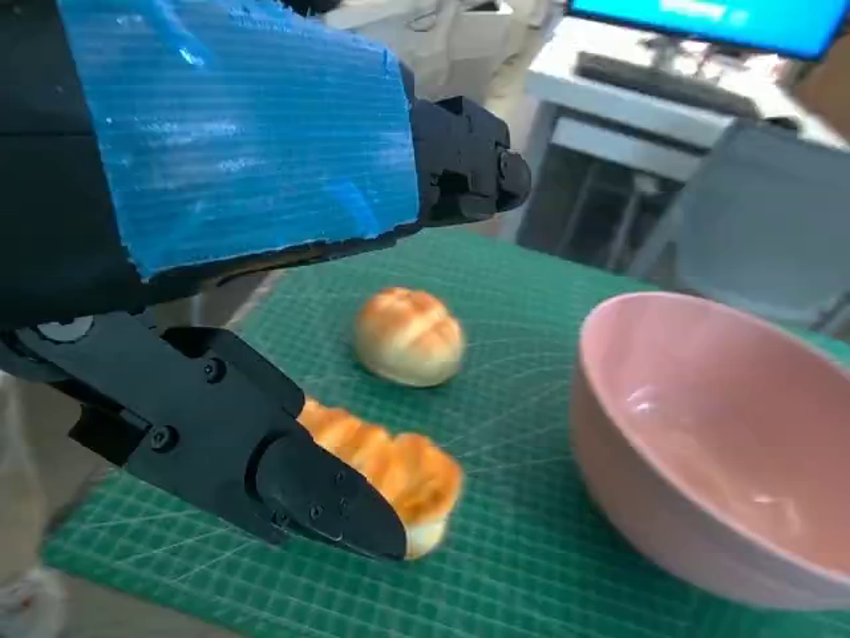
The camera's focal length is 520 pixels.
Operator: Should someone behind the camera, looking the same way, grab the bowl @ [709, 419] with their left or right hand to avoid reaching across their body?
Robot: Right
Operator: Suppose a sheet of paper hides the photo's left half. Would most of the bowl @ [709, 419] be hidden?
Robot: No
